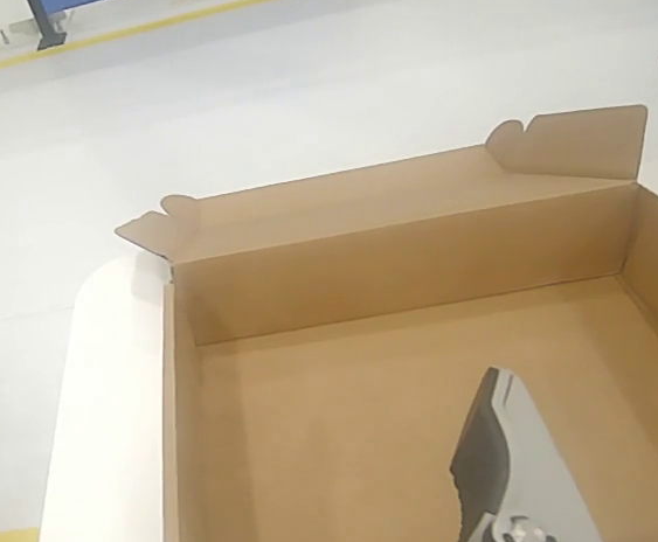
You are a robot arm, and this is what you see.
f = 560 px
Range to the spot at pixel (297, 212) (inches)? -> 21.2
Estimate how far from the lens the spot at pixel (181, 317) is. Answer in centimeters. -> 37.1
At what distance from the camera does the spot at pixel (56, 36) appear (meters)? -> 2.910
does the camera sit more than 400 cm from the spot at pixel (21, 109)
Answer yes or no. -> No.
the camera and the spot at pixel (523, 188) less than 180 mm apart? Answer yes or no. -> No.
